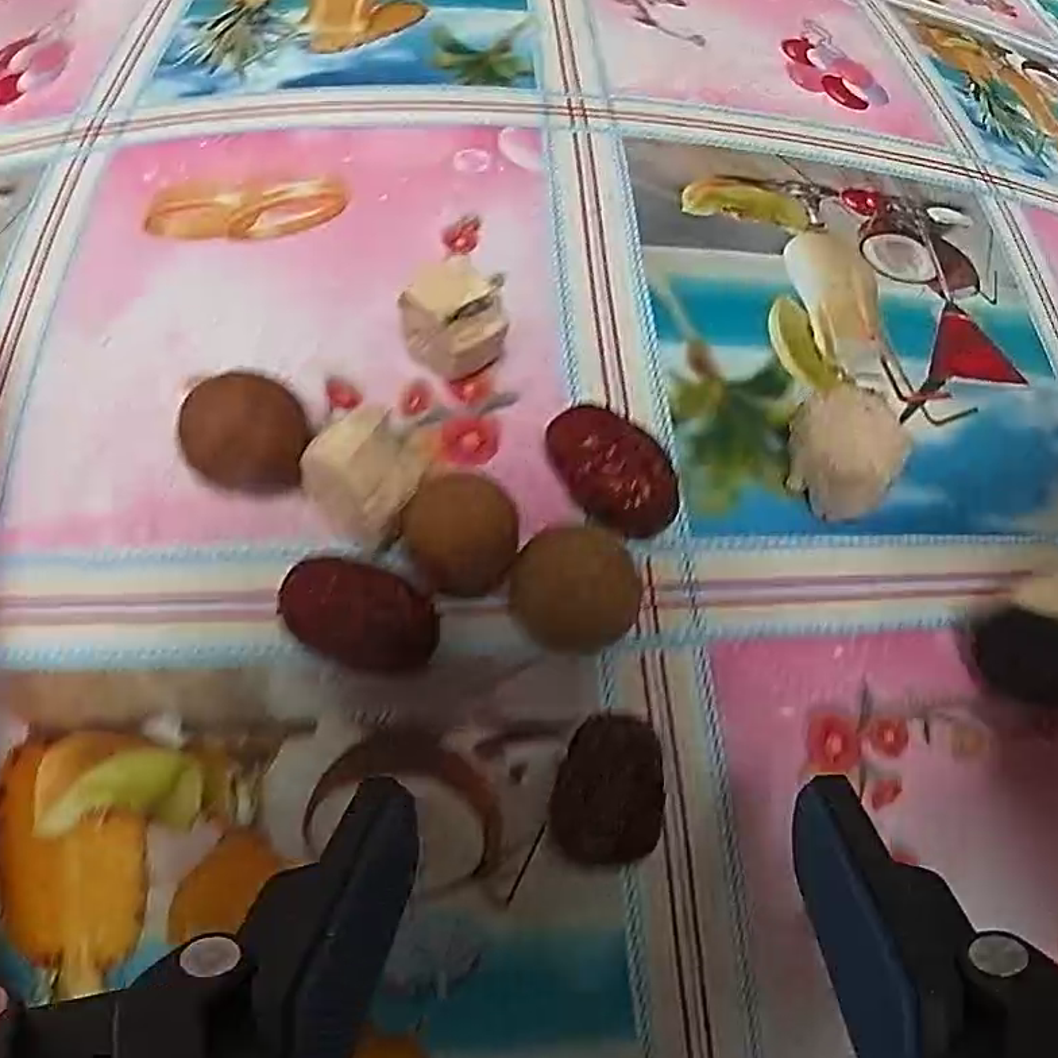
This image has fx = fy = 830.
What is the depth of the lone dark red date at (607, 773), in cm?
13.7
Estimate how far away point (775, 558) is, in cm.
16.9
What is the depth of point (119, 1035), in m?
0.060
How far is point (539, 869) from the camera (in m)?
0.136
